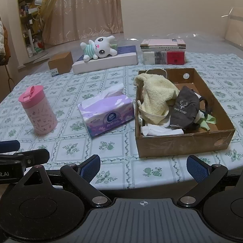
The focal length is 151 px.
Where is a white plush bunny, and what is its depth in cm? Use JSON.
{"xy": [97, 49], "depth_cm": 70.3}
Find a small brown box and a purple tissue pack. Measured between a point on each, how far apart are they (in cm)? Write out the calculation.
Small brown box: at (60, 63), depth ≈ 75.4 cm
Purple tissue pack: at (106, 115), depth ≈ 36.9 cm
Gap in the image plane ≈ 51.5 cm
Depth gap = 75.4 - 36.9 = 38.5 cm
Distance = √(gap in the image plane² + depth gap²) = √(51.5² + 38.5²) = 64.3 cm
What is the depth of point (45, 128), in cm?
40.4
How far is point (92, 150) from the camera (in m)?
0.35
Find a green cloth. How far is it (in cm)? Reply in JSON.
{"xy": [211, 119], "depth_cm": 38.8}
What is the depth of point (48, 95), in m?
0.61
